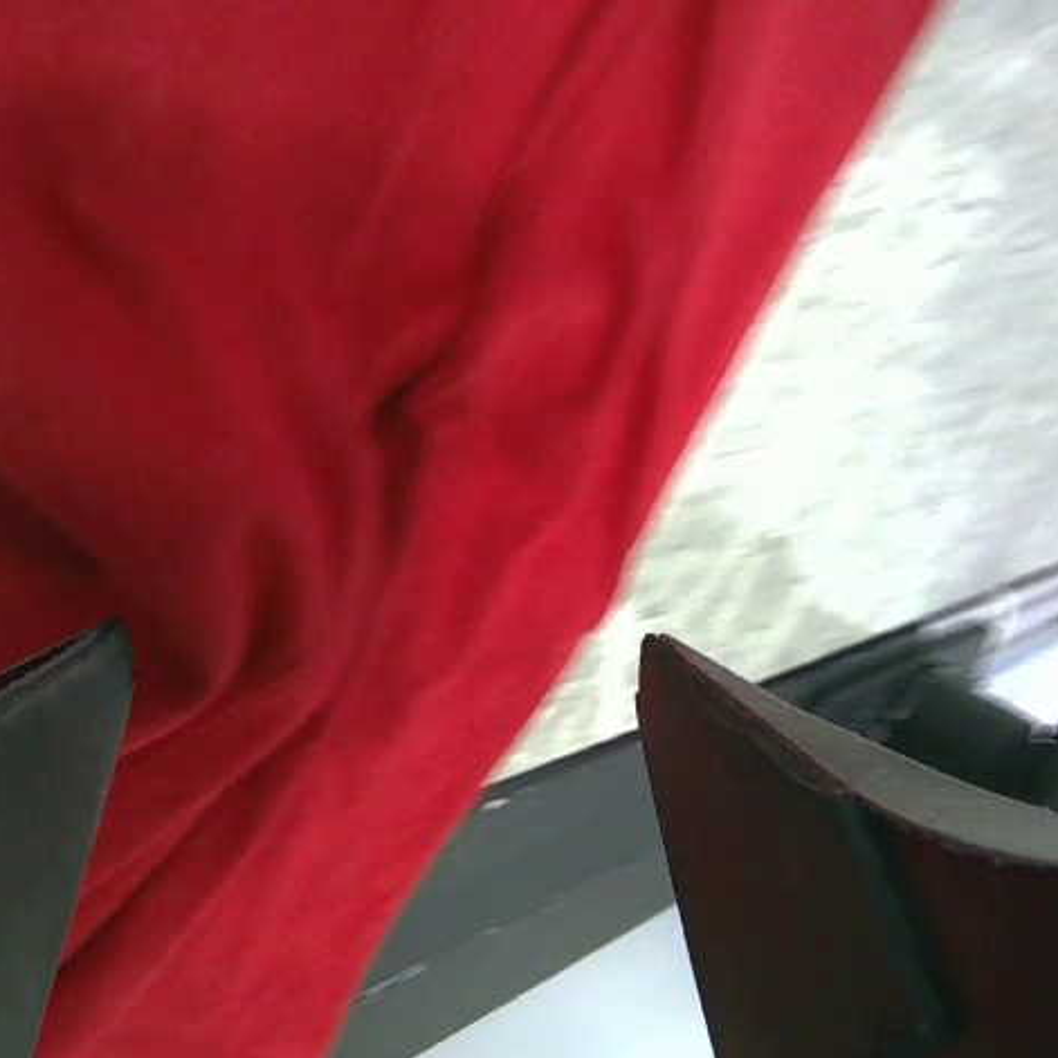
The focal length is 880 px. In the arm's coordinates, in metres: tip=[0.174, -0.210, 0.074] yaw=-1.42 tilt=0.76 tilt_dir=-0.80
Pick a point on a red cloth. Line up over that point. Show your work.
Red cloth: pixel (308, 326)
Where the gripper would land: (251, 548)
Error right in the image: about 0.020 m
Error up in the image: about 0.041 m
Image right, in the arm's axes = (cos(yaw), sin(yaw)) = (cos(-1.42), sin(-1.42)) = (0.150, -0.989)
Image up, in the arm's axes = (-sin(yaw), cos(yaw)) = (0.989, 0.150)
Move = error right * image right + error up * image up = 0.020 * (0.150, -0.989) + 0.041 * (0.989, 0.150) = (0.044, -0.014) m
Target = tip + move = (0.174, -0.210) + (0.044, -0.014) = (0.218, -0.224) m
Length of the move = sqrt(0.044^2 + (-0.014)^2) = 0.046 m
Already lined up (within 0.02 m)? 0.046 >= 0.02, so no
